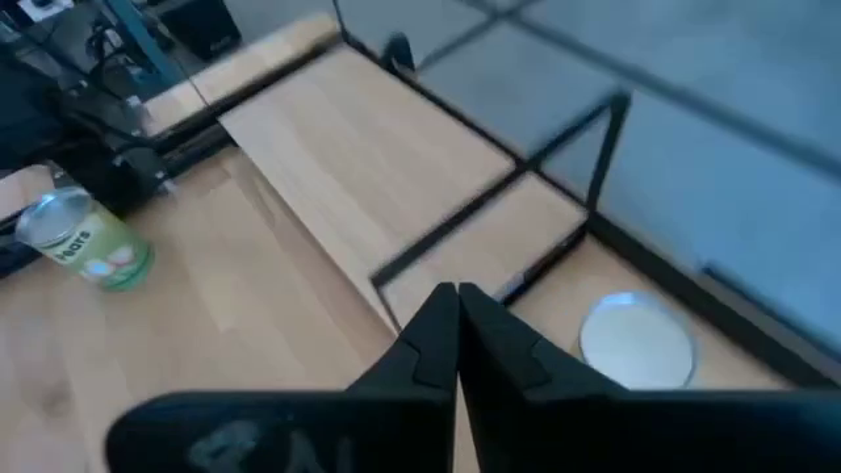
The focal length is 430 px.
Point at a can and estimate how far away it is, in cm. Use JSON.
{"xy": [68, 227], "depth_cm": 39.6}
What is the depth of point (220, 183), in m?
0.538
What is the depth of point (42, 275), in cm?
49.9
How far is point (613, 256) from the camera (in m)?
0.393
